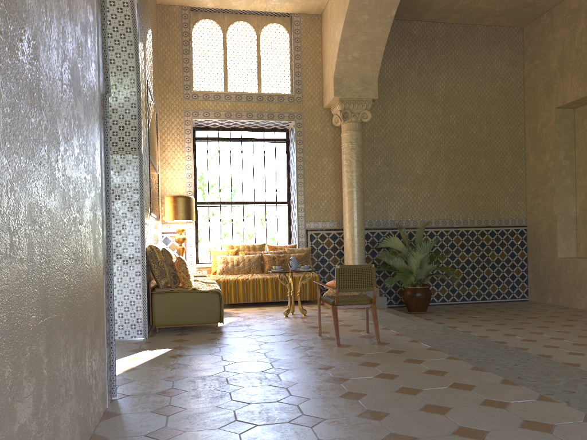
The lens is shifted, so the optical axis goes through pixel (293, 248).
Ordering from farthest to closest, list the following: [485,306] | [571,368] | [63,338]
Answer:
1. [485,306]
2. [571,368]
3. [63,338]

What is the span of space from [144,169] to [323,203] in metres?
6.37

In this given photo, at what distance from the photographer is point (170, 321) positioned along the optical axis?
903 cm

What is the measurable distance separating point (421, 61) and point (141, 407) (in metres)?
13.2

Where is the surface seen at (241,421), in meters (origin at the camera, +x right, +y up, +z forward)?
(-0.46, -1.52, 4.45)

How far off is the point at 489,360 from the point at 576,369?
1.19 meters

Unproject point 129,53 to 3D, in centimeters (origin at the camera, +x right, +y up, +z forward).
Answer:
(-269, 319, 832)

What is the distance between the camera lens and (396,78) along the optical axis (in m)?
14.7

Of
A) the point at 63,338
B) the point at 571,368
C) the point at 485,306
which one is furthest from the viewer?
the point at 485,306

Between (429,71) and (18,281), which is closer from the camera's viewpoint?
(18,281)

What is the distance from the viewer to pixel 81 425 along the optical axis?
3.81 meters

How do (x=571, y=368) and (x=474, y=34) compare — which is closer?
(x=571, y=368)

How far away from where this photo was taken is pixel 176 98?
1355cm

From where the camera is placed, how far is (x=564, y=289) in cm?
1398

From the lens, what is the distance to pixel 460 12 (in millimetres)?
14368

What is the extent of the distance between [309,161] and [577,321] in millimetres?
7756

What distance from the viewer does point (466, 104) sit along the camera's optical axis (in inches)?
596

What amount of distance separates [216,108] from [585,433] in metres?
11.9

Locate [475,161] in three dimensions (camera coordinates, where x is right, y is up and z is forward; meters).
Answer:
(5.45, 2.61, 15.19)

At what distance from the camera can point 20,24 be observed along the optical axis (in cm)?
269

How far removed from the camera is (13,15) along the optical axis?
2577 millimetres

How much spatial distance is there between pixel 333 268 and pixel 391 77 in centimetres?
581

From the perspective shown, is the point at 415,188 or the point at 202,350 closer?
the point at 202,350
